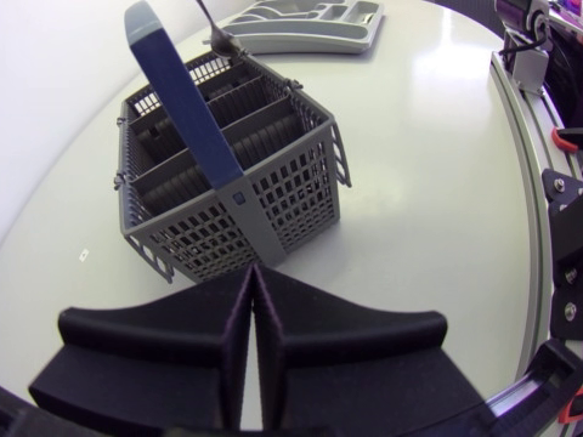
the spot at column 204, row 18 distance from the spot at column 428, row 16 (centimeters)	80.4
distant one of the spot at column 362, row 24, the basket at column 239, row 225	spot at column 362, row 24
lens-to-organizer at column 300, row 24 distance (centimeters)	46.1
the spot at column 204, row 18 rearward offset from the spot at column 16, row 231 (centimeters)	43.5
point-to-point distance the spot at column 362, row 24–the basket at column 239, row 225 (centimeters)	47.8
